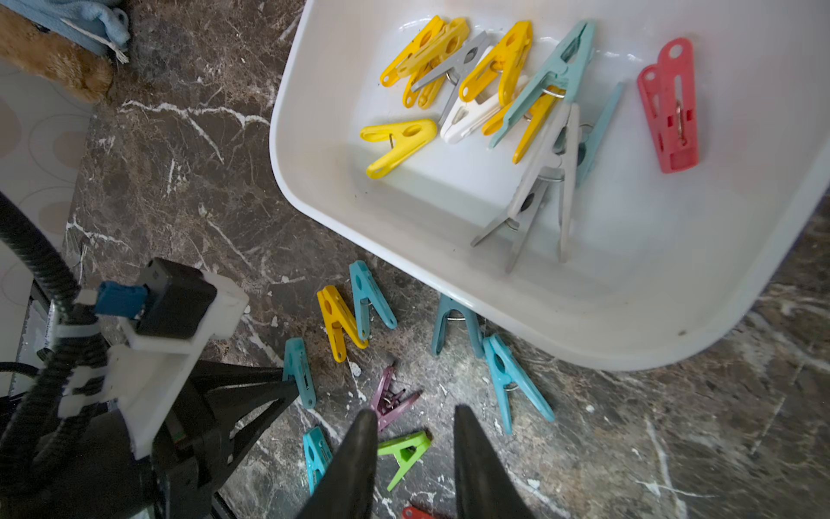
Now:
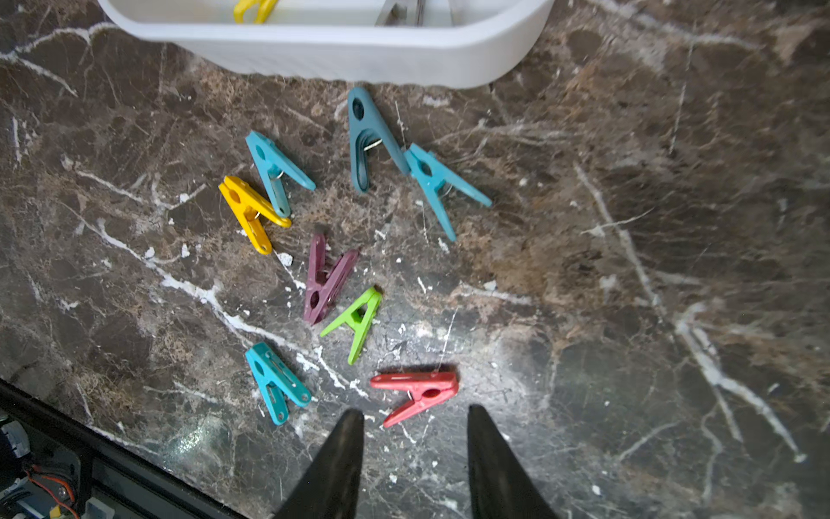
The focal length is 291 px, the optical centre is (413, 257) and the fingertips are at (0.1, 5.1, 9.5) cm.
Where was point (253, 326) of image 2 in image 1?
[313, 410]
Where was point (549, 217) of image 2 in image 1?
[607, 452]
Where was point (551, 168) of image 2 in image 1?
[621, 409]
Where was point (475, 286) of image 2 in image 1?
[519, 477]
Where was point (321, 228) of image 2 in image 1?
[392, 358]
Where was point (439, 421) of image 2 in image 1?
out of view
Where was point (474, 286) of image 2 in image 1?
[518, 477]
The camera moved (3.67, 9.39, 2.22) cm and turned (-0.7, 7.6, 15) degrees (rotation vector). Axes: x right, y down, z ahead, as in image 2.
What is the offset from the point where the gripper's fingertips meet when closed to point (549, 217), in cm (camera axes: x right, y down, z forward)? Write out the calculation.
In image 1: (607, 452)
Lens distortion: small, but non-square pixels can throw off triangulation
Estimated depth ≈ 16.2 cm
Right of the camera = (x - centre x) × depth / focal length = (549 - 413) × 16.2 / 291 = 7.6 cm
Down from the camera = (y - centre y) × depth / focal length = (217 - 257) × 16.2 / 291 = -2.2 cm
From the fingertips = (right, down, depth) - fingertips = (7.6, -2.2, 16.2) - (0.1, 5.1, 9.5) = (7.5, -7.3, 6.7) cm
Between the fingers? no
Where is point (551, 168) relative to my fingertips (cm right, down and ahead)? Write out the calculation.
In image 1: (621, 409)
Lens distortion: small, but non-square pixels can throw off triangulation
Estimated depth ≈ 16.0 cm
Right of the camera ≈ 7.6 cm
Down from the camera ≈ -4.6 cm
From the fingertips = (right, down, depth) - fingertips = (7.6, -4.6, 16.0) - (0.1, 5.1, 9.5) = (7.5, -9.7, 6.5) cm
Between the fingers? no
